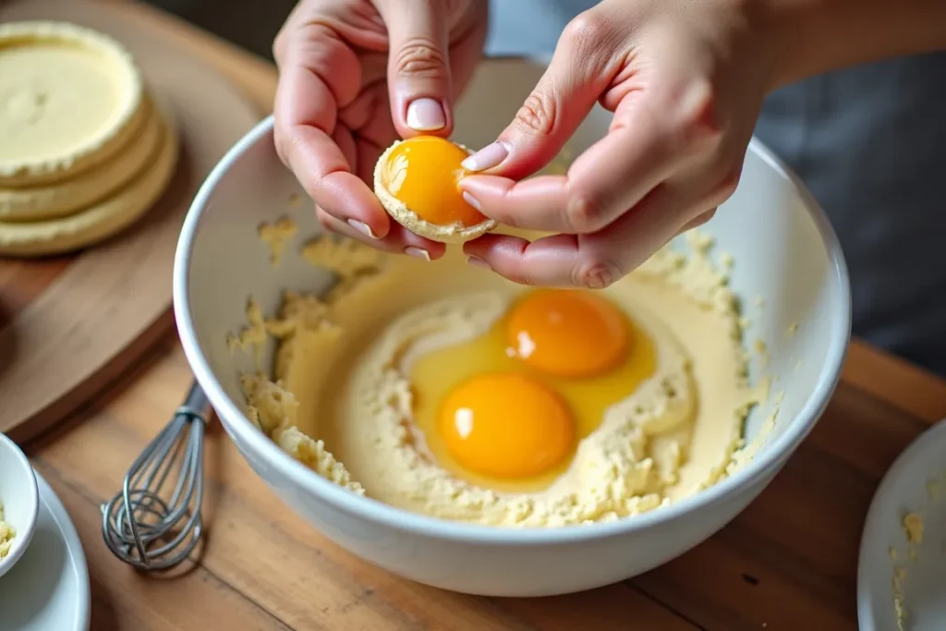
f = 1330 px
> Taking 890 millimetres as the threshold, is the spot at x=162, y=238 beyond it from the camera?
No
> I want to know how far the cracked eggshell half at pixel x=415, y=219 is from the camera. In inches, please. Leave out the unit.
17.6
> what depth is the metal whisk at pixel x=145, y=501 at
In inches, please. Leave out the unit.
18.8
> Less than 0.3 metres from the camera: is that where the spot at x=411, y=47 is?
No
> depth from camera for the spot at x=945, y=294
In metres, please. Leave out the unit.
0.606
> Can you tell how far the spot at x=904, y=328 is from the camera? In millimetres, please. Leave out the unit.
620
